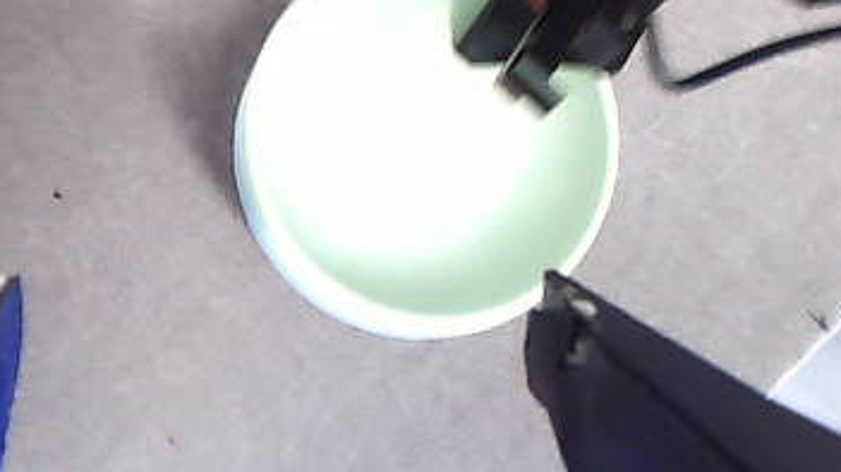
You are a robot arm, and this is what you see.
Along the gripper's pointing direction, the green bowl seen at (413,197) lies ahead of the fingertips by 11.6 in.
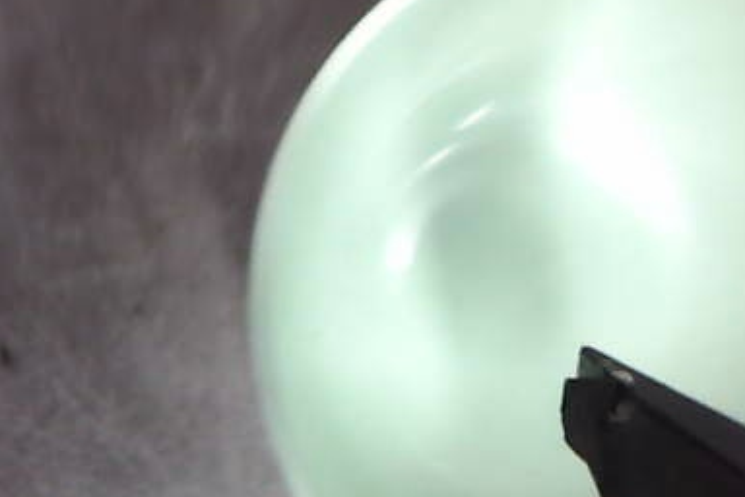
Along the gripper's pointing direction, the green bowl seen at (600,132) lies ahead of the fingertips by 3.1 in.
